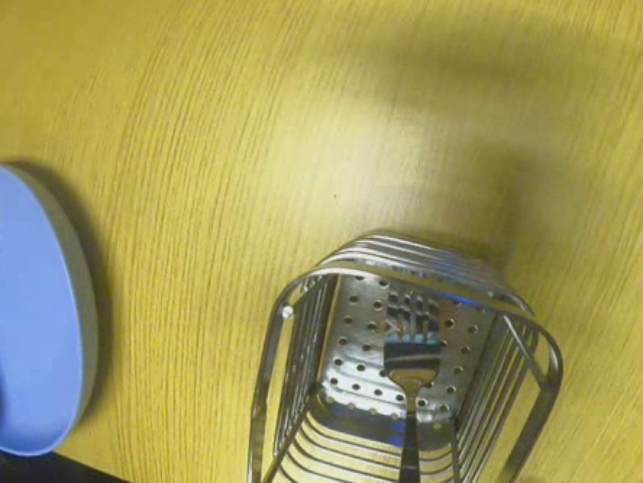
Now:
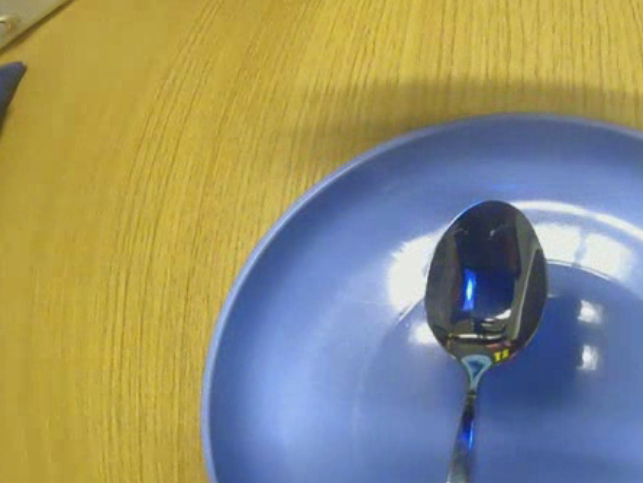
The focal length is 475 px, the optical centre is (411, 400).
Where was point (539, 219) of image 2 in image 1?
out of view
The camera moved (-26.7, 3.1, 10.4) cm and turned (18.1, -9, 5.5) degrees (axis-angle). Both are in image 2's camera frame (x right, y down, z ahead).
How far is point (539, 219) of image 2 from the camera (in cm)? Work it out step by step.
In image 1: out of view, so can't triangulate
Estimated depth ≈ 14.2 cm
